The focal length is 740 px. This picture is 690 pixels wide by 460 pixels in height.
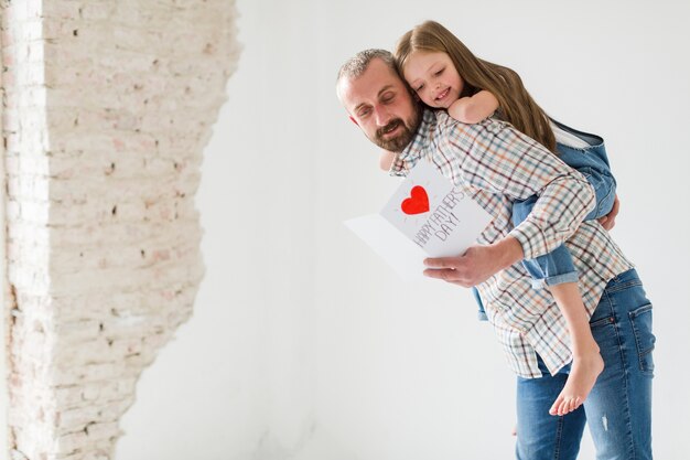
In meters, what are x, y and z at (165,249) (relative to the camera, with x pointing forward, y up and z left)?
(2.76, -0.07, 0.66)

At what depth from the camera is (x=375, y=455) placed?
3076mm

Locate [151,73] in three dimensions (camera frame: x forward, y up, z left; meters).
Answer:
(2.66, 0.56, 0.69)

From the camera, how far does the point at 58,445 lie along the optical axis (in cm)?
254

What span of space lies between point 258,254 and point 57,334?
919mm

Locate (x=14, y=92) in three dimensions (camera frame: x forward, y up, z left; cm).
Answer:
(250, 46, 111)

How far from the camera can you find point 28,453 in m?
2.62

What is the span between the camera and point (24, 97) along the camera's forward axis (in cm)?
247

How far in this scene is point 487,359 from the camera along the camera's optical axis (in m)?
2.60

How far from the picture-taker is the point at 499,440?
102 inches

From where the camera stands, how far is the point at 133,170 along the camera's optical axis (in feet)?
8.60

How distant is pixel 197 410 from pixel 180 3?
1.57m

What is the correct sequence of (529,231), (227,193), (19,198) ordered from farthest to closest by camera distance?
1. (227,193)
2. (19,198)
3. (529,231)

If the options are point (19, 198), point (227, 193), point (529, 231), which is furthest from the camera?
point (227, 193)

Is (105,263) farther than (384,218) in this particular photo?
Yes

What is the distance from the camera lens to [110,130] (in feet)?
8.38

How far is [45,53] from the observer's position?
238 cm

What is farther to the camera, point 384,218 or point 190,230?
point 190,230

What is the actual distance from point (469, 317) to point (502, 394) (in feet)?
0.94

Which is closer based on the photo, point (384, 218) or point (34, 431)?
point (384, 218)

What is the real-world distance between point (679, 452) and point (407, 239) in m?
1.23

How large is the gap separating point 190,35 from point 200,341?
46.4 inches

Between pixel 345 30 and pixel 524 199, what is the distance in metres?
1.79
